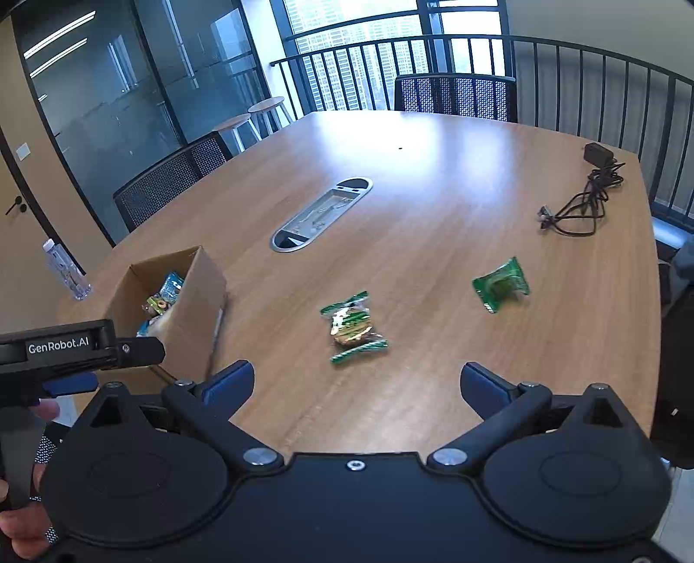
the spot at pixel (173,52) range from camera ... 151.5 cm
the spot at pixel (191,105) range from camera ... 181.3 cm
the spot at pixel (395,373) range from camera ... 33.2 cm
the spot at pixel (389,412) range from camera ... 30.2 cm
